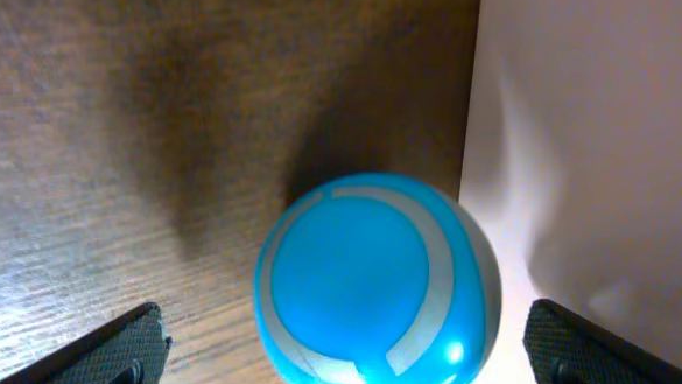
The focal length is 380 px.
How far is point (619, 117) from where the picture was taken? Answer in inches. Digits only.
3
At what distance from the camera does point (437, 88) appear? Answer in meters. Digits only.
0.11
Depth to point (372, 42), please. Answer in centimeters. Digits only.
10
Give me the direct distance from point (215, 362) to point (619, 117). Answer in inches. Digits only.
5
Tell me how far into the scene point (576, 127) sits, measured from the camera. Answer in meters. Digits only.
0.08
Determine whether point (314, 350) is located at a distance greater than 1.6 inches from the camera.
Yes.
